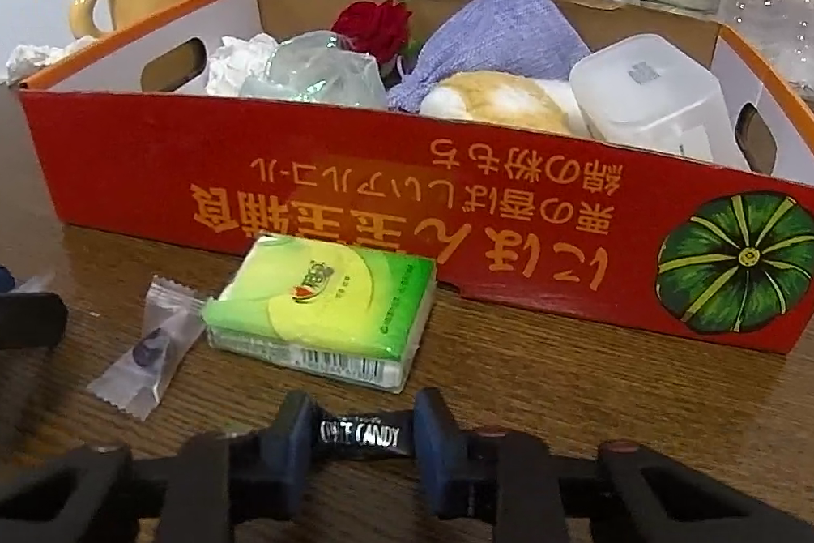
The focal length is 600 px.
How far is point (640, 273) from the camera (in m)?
0.185
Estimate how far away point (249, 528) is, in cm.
14.6
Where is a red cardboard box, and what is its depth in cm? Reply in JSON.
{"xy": [589, 229], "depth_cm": 18.1}
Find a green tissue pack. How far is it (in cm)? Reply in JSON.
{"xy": [328, 309], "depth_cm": 18.4}
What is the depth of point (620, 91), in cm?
17.8
